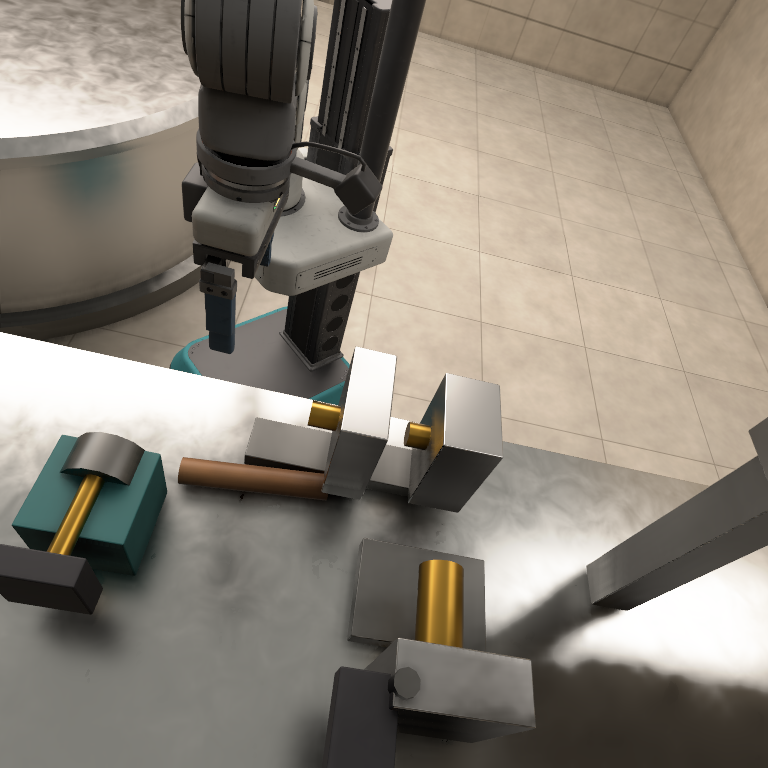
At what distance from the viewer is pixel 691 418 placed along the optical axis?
2.352 metres

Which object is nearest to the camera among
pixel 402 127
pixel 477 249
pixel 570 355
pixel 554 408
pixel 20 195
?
pixel 20 195

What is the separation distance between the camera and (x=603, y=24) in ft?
13.552

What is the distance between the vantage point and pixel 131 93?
163.9 cm

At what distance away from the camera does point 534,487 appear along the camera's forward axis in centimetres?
91.4

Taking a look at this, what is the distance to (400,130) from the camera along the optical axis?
327.3 cm

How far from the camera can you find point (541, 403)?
2.201 meters

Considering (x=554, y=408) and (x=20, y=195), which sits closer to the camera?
(x=20, y=195)

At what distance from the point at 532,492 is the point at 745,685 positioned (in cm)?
39.8

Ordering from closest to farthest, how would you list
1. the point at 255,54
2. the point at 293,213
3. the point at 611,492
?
the point at 255,54, the point at 611,492, the point at 293,213

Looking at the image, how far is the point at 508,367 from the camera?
7.481 feet

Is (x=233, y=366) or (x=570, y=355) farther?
(x=570, y=355)

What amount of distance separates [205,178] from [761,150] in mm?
4061

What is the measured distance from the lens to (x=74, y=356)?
2.823 ft

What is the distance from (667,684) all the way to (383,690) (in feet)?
1.619

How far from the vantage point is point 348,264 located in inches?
45.32

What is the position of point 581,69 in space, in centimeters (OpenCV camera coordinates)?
(159.6, -254.2, 438.5)

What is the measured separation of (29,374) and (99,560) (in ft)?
1.129

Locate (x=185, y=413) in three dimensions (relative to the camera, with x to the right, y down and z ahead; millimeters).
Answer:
(-309, 46, 845)

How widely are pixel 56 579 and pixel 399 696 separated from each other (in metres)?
0.346

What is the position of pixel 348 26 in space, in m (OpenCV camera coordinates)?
(-0.066, -0.662, 1.004)

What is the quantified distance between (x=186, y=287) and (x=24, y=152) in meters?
0.778

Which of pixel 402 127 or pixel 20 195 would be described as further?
pixel 402 127
